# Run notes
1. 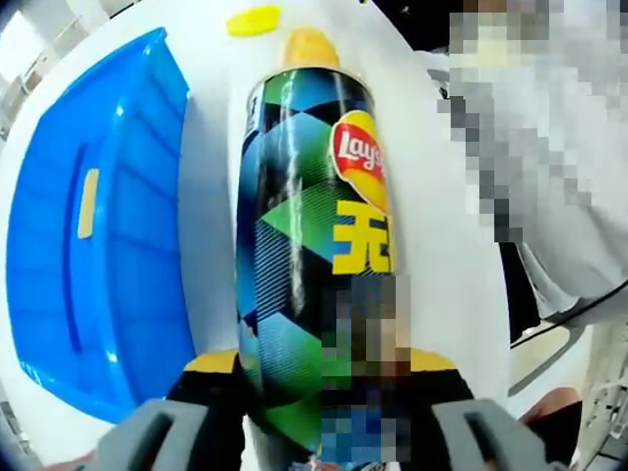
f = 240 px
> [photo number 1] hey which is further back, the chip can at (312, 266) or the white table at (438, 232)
the white table
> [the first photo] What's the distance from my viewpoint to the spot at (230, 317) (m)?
about 0.131 m
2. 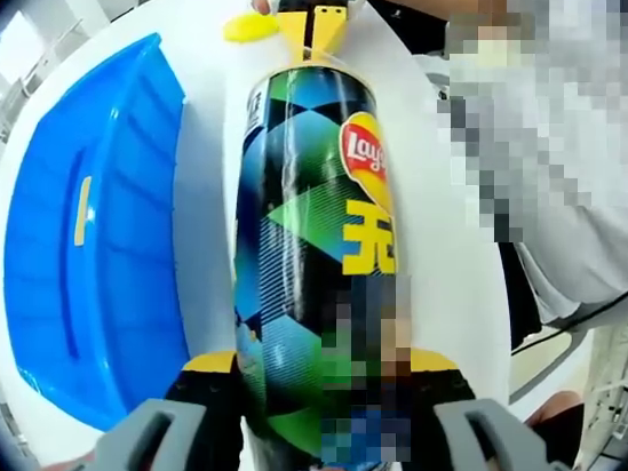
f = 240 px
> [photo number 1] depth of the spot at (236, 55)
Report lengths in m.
about 0.176 m
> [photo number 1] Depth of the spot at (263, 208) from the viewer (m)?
about 0.078 m
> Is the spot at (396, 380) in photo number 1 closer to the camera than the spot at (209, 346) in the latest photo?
yes
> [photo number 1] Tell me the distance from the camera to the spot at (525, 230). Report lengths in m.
about 0.175 m
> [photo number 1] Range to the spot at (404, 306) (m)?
about 0.131 m
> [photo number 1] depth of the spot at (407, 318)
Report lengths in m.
about 0.130 m
